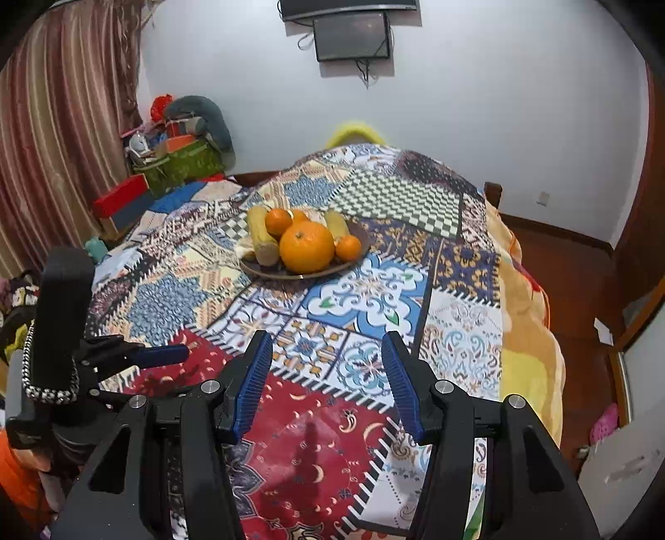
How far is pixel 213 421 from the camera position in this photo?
0.063 meters

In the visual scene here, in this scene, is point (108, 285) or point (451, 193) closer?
point (108, 285)

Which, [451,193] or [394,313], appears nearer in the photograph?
[394,313]

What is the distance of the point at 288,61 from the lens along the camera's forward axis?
1.110 m

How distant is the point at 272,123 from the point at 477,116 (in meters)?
1.242

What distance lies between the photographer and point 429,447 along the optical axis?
0.530 feet

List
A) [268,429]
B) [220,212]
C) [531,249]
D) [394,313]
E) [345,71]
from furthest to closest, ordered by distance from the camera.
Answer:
[531,249]
[345,71]
[220,212]
[394,313]
[268,429]

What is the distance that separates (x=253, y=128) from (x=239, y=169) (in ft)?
1.160

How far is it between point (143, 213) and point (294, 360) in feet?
3.908

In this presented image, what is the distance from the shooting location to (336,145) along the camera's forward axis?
140.6 centimetres

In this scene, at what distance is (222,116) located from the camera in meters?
1.450

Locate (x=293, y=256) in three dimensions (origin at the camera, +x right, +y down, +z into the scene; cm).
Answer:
(-3.7, -2.2, 29.5)

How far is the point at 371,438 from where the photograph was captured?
6.65 inches

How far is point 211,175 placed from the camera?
161.3 cm

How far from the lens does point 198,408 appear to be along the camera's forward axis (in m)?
0.064

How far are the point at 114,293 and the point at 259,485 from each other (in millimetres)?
416

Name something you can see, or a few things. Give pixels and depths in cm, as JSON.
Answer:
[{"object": "yellow blanket", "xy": [524, 332], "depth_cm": 24.4}, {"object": "plate", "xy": [266, 272], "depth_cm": 32.7}]

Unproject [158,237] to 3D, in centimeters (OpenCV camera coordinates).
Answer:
(-35.1, -7.9, 46.0)
